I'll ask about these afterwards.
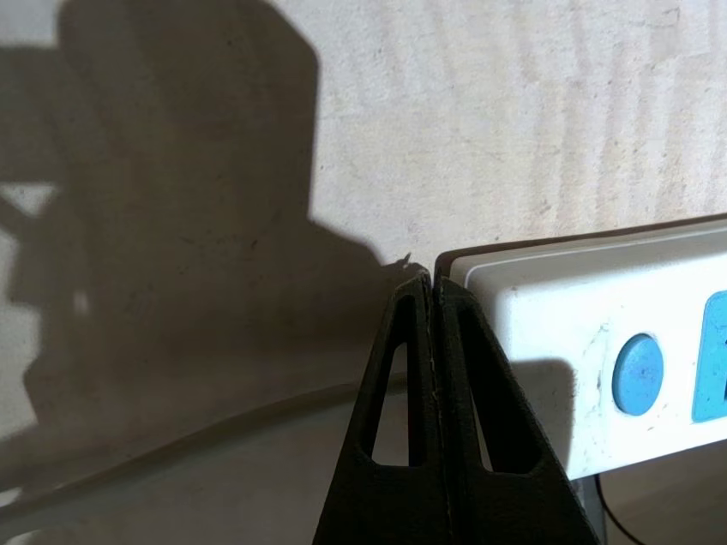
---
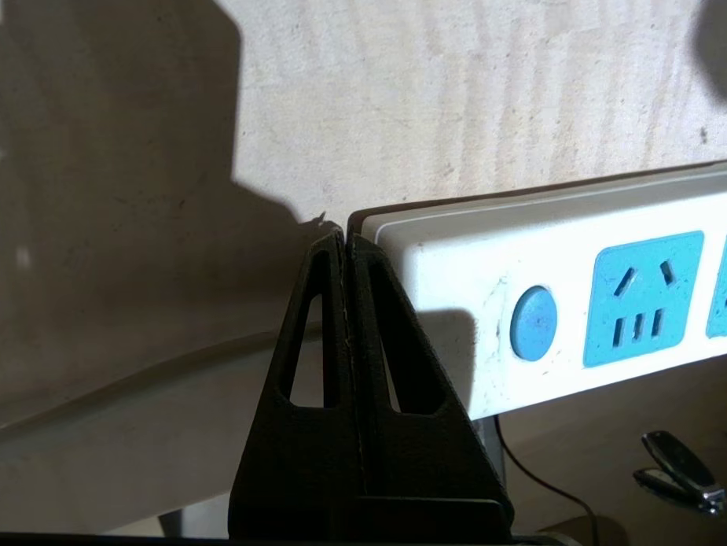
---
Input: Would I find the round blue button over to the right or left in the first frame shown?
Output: right
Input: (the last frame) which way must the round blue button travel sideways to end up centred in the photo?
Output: left
